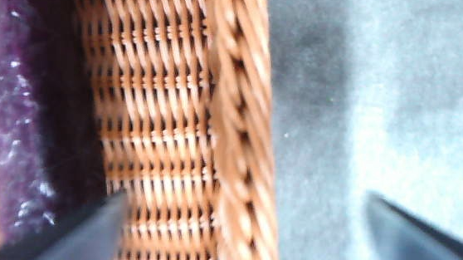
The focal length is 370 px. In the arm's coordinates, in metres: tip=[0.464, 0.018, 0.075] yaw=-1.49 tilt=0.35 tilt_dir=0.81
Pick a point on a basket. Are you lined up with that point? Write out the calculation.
Basket: pixel (172, 23)
Going straight down, the gripper lands at: (256, 215)
Gap right in the picture: about -0.044 m
Gap up in the picture: about 0.068 m
Picture right, in the arm's axes = (cos(yaw), sin(yaw)) = (cos(-1.49), sin(-1.49)) = (0.081, -0.997)
Picture up, in the arm's axes = (-sin(yaw), cos(yaw)) = (0.997, 0.081)
Move = gap right * picture right + gap up * picture up = -0.044 * (0.081, -0.997) + 0.068 * (0.997, 0.081) = (0.064, 0.049) m
Target = tip + move = (0.464, 0.018) + (0.064, 0.049) = (0.528, 0.067) m
Distance to move = sqrt(0.064^2 + 0.049^2) = 0.081 m
Lined up (within 0.02 m)? 0.081 >= 0.02, so no
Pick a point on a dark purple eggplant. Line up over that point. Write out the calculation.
Dark purple eggplant: pixel (36, 104)
Going straight down, the gripper lands at: (256, 215)
Gap right in the picture: about -0.082 m
Gap up in the picture: about 0.035 m
Picture right, in the arm's axes = (cos(yaw), sin(yaw)) = (cos(-1.49), sin(-1.49)) = (0.081, -0.997)
Picture up, in the arm's axes = (-sin(yaw), cos(yaw)) = (0.997, 0.081)
Move = gap right * picture right + gap up * picture up = -0.082 * (0.081, -0.997) + 0.035 * (0.997, 0.081) = (0.028, 0.085) m
Target = tip + move = (0.464, 0.018) + (0.028, 0.085) = (0.492, 0.103) m
Distance to move = sqrt(0.028^2 + 0.085^2) = 0.089 m
Lined up before the move (within 0.02 m)? 0.089 >= 0.02, so no
